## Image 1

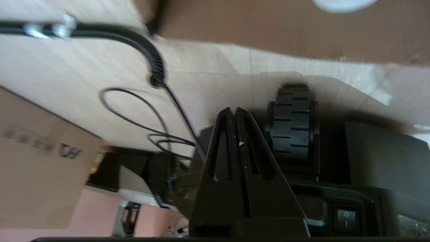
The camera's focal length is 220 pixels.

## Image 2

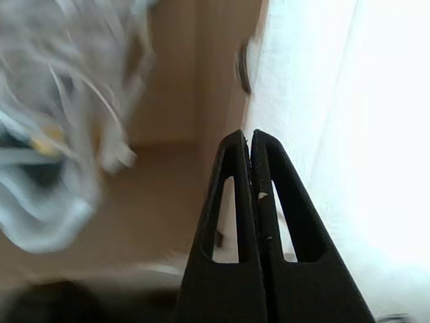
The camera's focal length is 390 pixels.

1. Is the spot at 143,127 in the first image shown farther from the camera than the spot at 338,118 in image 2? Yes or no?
Yes.
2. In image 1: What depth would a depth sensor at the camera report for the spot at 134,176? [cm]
Approx. 104.0 cm.
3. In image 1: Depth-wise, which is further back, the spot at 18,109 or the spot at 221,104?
The spot at 18,109.
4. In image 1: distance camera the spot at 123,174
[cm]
Approx. 105.9 cm.
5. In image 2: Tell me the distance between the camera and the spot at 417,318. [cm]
Approx. 74.9 cm.
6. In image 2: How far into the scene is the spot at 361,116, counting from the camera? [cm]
Approx. 38.4 cm.
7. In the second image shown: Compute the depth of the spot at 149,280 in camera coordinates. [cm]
Approx. 52.7 cm.
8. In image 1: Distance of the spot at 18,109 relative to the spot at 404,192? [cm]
Approx. 104.6 cm.
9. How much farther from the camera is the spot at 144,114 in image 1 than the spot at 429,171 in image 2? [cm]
19.6 cm.
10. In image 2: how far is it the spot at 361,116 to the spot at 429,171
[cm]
Approx. 16.5 cm.
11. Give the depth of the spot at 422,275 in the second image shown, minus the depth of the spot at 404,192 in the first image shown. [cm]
36.7 cm.
